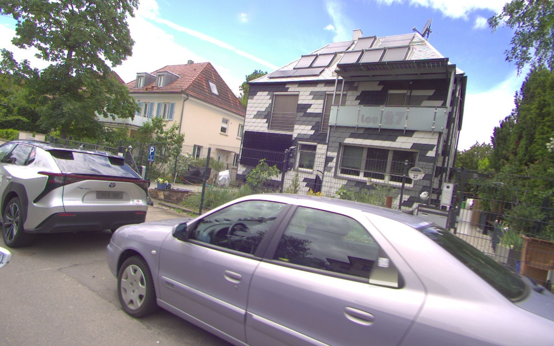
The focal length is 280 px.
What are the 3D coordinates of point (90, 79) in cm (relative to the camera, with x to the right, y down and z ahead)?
(-1057, -550, 1604)

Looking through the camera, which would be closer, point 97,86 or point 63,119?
point 63,119

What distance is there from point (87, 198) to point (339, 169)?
11248 millimetres

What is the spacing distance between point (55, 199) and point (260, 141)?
14.1m

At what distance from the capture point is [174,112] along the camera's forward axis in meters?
22.7

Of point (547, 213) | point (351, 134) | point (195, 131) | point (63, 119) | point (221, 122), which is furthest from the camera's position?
point (221, 122)

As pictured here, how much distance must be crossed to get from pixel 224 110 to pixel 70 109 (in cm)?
1311

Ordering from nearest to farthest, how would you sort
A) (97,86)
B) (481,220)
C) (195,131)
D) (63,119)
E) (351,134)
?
(481,220)
(351,134)
(63,119)
(97,86)
(195,131)

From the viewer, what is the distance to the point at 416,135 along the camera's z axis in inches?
468

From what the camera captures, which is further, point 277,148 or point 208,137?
point 208,137

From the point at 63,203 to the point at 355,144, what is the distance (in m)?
11.7

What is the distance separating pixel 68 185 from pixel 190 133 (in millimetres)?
20130

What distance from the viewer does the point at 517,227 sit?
23.1 ft

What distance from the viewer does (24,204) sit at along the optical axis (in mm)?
4082

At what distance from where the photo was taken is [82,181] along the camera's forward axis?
422 centimetres

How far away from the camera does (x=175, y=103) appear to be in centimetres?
2268

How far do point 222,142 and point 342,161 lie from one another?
50.7 feet

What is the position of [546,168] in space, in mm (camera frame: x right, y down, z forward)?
(7210, -316, 7644)

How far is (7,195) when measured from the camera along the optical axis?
4.49 meters

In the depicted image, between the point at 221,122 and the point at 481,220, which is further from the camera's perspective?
the point at 221,122

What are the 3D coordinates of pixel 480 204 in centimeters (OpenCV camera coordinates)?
(814, 94, 1145)

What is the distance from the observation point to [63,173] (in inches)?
162

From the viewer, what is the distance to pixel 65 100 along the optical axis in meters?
14.8
